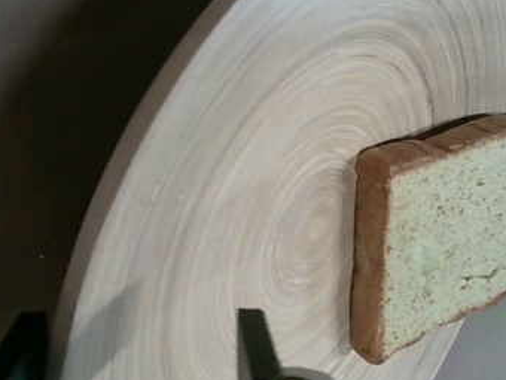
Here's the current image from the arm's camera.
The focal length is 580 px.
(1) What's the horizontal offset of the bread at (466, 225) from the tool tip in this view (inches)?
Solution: Approximately 6.1 in to the right.
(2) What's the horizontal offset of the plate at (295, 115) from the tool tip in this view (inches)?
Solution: Approximately 2.1 in to the right.
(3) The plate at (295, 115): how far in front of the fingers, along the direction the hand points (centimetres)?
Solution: Around 6.2 cm forward.
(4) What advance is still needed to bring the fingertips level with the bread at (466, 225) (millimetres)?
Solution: 127 mm more.
